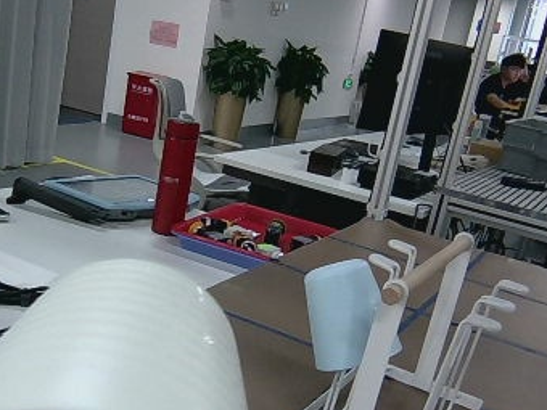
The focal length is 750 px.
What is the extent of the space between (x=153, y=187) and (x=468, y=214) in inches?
34.68

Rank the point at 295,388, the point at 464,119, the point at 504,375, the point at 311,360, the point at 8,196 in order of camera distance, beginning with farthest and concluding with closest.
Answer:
the point at 464,119, the point at 8,196, the point at 504,375, the point at 311,360, the point at 295,388

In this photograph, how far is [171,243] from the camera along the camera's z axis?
1400 millimetres

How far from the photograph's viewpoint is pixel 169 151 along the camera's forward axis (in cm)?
141.1

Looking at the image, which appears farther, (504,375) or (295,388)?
(504,375)

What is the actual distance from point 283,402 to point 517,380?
328mm

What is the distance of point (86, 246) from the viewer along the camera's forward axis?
4.213 feet

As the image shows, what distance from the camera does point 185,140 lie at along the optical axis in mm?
1404

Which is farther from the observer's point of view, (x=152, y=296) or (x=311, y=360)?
(x=311, y=360)

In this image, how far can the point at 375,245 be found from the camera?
137.1 cm

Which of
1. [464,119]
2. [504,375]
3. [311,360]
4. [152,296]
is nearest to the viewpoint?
[152,296]

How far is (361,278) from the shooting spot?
0.639m

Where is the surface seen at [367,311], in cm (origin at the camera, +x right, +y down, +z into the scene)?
(7.8, 8.9, 63.0)

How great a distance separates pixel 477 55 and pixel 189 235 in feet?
3.352

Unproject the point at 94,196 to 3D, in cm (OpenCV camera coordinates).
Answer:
(-36.4, -1.7, 149.5)

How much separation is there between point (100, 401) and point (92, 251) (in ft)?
3.868

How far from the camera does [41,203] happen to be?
1.483 m

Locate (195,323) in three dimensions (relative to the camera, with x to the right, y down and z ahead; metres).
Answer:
(-0.017, 0.026, 0.164)

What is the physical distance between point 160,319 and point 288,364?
683mm

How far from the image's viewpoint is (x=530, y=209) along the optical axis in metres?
2.015

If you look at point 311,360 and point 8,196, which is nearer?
point 311,360

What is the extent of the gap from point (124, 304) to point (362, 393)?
473 millimetres

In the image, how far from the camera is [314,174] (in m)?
2.318
